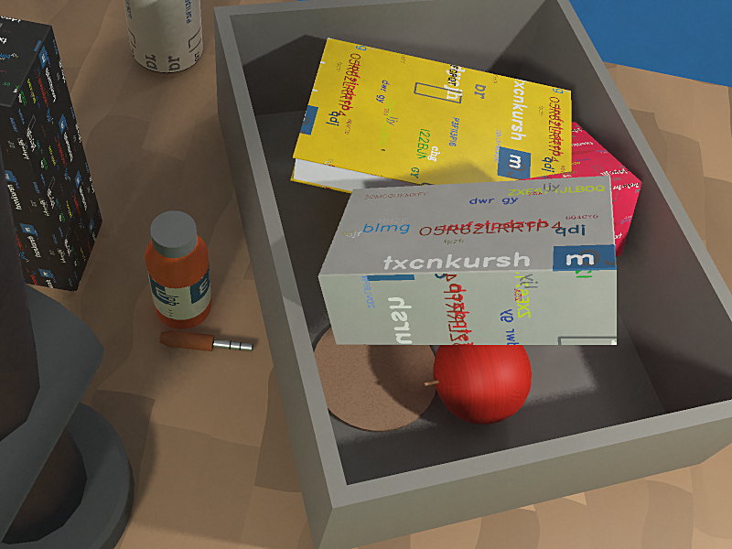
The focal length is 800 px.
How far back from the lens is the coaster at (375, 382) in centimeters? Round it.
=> 60
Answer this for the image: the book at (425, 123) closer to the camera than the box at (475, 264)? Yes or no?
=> No
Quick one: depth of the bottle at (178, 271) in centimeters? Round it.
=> 54
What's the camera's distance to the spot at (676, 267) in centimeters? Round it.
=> 58
